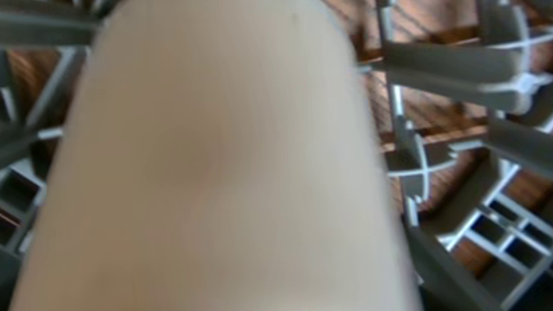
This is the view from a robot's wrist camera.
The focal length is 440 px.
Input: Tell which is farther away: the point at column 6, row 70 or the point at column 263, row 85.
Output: The point at column 6, row 70.
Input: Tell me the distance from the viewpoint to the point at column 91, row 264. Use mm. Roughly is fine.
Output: Roughly 61 millimetres.
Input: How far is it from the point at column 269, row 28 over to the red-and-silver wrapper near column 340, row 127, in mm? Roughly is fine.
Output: No red-and-silver wrapper in view.
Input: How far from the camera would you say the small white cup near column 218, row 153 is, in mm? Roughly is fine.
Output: Roughly 69 millimetres.
